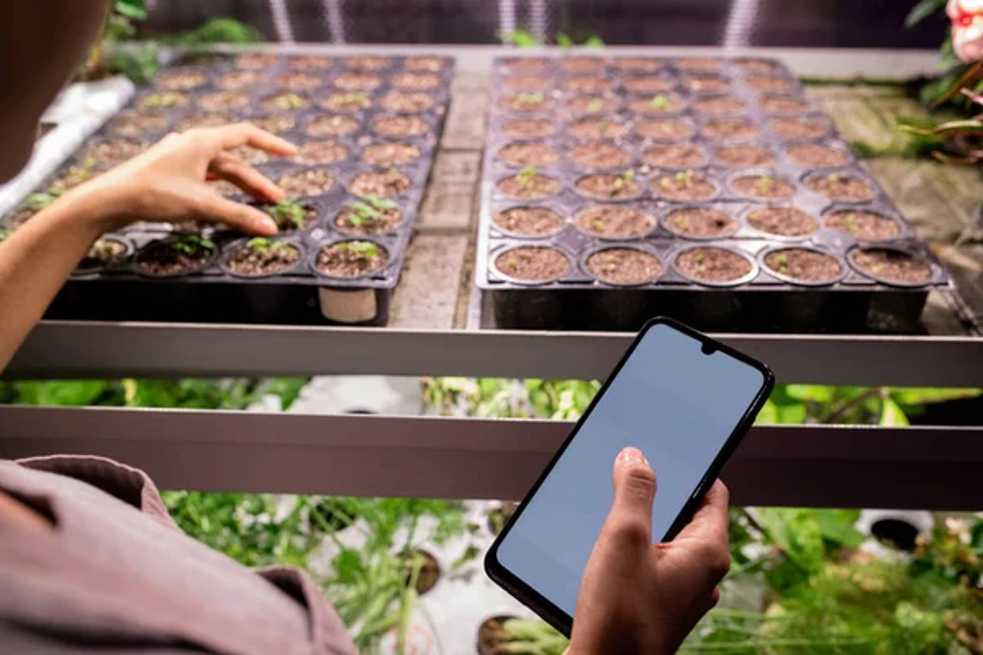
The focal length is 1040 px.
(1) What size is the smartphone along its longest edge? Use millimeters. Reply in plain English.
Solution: Somewhere around 152 millimeters.
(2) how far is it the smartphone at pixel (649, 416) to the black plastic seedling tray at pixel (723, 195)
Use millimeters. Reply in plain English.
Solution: Best guess: 284 millimeters.
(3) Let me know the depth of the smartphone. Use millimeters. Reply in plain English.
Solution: Somewhere near 491 millimeters.
